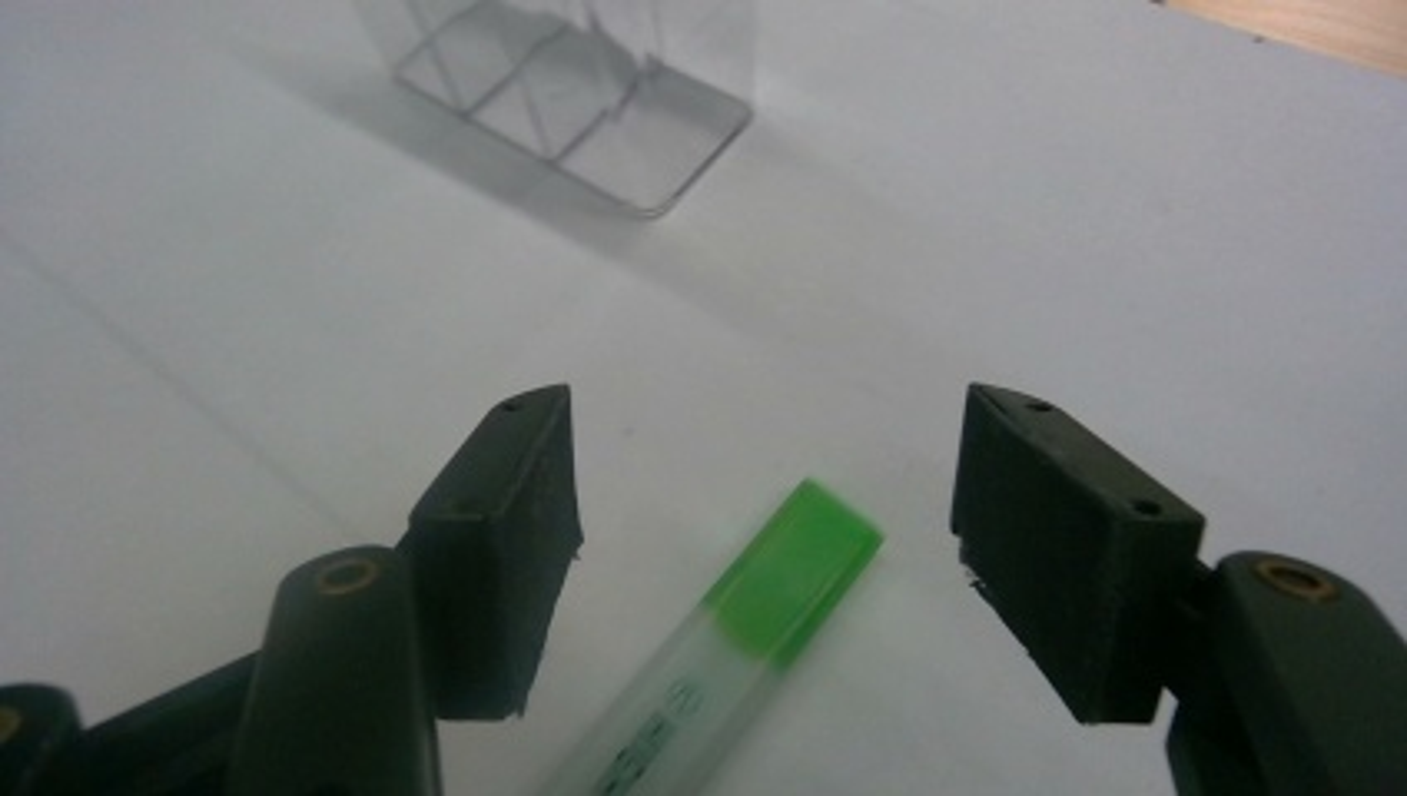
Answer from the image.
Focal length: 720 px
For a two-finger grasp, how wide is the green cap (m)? It measures about 0.023 m.
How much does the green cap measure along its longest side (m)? About 0.039 m, I think.
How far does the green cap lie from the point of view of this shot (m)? Its depth is about 0.163 m.
